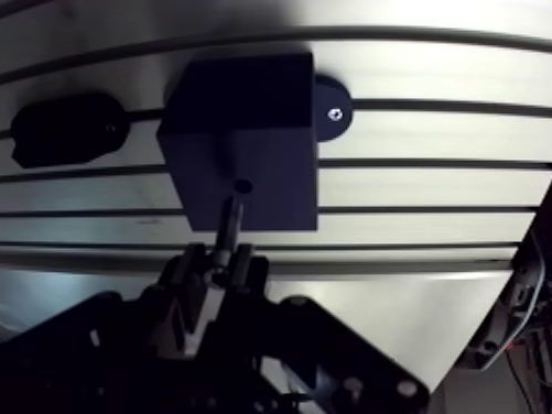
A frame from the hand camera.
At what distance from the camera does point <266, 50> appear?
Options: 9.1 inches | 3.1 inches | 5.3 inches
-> 9.1 inches
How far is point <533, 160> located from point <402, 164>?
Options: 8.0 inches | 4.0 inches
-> 4.0 inches
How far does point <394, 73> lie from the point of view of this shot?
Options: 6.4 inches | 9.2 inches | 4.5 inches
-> 9.2 inches
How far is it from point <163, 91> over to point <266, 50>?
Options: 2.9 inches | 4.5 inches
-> 2.9 inches
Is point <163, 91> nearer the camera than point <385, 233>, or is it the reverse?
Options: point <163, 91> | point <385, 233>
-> point <163, 91>
